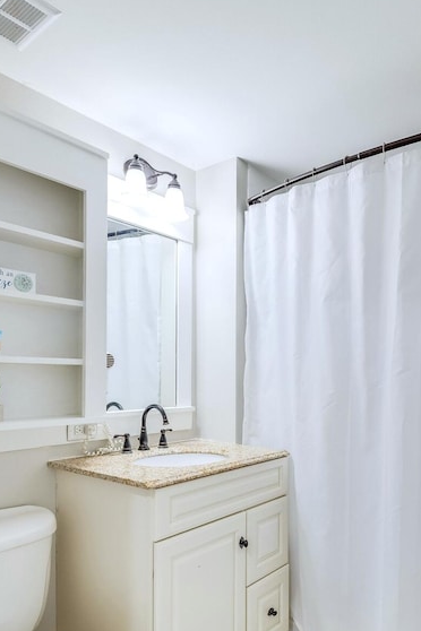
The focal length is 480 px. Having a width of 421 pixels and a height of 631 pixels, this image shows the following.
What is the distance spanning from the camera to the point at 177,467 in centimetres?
168

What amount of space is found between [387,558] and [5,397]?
151cm

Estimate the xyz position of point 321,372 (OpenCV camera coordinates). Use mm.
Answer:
(469, 245, 1948)

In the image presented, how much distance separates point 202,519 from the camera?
158 cm

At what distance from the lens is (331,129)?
2.08 m

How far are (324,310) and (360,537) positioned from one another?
3.05 ft

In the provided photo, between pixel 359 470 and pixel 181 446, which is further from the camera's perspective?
pixel 181 446

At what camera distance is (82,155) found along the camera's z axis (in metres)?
1.90

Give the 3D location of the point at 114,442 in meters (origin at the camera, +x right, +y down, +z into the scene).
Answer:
(-0.39, 0.54, 1.98)

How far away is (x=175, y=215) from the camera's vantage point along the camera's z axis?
2.23m

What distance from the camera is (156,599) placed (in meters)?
1.40

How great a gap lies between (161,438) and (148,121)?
1335 millimetres

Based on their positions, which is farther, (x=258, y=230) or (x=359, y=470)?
(x=258, y=230)

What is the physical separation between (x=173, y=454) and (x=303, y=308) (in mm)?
844

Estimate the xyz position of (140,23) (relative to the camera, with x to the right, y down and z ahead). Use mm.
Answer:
(-196, -849, 1541)

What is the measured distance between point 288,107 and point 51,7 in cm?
87

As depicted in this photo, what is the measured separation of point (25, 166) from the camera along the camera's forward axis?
1737 millimetres

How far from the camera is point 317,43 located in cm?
158

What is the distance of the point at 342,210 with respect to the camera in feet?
6.49

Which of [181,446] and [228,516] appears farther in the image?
[181,446]

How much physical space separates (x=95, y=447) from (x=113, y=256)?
0.85 meters
